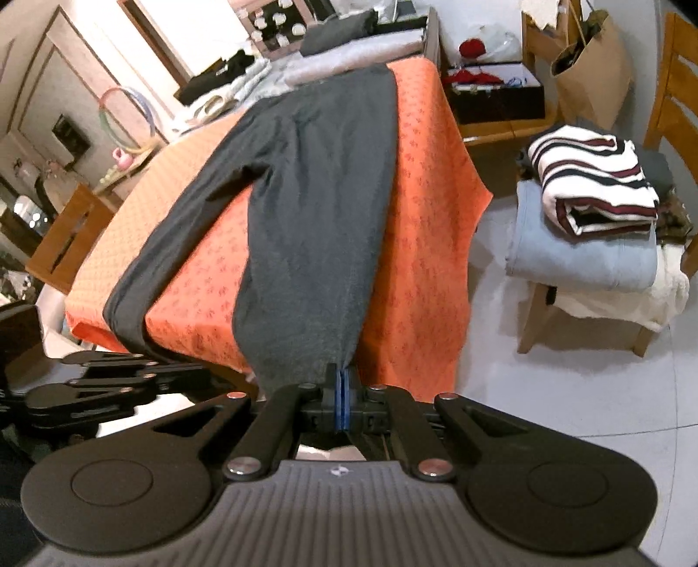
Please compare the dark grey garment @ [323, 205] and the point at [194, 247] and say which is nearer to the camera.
The dark grey garment @ [323, 205]

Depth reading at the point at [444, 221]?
Approx. 38.4 cm

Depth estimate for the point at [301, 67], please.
Approx. 60.1 cm

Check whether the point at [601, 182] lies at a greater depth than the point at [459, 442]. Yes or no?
Yes

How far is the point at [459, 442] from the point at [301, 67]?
Approx. 77.3 cm

